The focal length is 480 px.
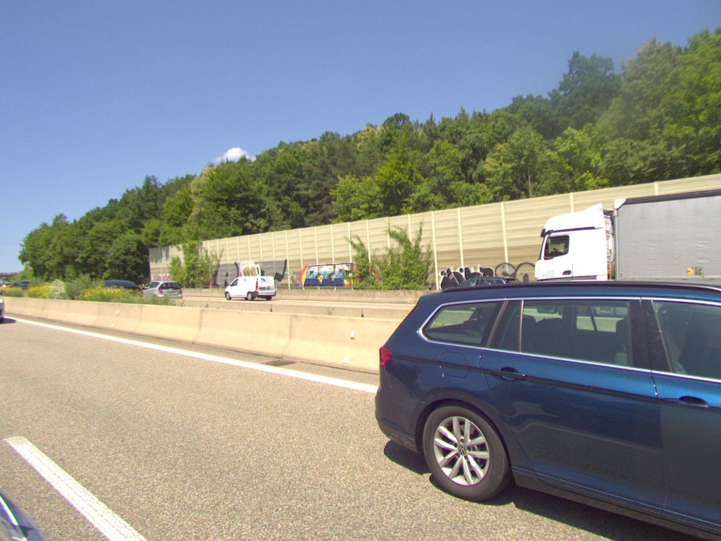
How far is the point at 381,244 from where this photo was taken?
34292 millimetres

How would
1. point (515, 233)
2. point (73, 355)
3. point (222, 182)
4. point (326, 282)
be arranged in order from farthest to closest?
point (222, 182)
point (326, 282)
point (515, 233)
point (73, 355)

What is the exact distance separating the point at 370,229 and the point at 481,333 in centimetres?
3091

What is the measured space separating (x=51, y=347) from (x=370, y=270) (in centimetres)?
2471

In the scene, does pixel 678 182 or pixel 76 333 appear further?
pixel 678 182

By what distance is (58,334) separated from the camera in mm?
14995

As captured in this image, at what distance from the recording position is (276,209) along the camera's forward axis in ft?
233

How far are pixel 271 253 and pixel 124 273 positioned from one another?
4311 cm

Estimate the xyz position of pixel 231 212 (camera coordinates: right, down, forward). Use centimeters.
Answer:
(-1469, -648, 5547)

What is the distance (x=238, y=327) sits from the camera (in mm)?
10341

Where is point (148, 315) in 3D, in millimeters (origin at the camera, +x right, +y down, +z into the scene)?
(-5861, 1208, 13615)

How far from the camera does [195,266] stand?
177 feet

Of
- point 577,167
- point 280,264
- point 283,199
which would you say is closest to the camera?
point 577,167

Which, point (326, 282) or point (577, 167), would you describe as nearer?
point (577, 167)

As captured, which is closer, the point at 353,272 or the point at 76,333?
the point at 76,333

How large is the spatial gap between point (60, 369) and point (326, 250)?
3030 cm

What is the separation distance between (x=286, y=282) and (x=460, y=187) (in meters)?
17.8

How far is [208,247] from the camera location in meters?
52.3

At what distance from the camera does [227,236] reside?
53238mm

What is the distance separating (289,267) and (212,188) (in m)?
19.0

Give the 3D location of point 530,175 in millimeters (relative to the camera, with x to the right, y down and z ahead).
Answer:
(13943, -7603, 38499)

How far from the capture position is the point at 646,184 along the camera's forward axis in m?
24.8

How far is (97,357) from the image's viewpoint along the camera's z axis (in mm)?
10010
